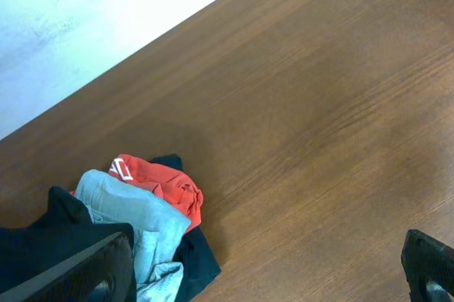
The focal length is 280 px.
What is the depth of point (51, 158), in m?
0.568
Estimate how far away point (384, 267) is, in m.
0.387
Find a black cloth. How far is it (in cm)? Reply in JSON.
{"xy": [194, 254], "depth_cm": 39.2}
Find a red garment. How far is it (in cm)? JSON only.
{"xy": [154, 177], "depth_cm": 43.7}
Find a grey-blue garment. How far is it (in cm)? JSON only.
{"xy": [119, 203], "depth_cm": 35.6}
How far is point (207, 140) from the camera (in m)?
0.508
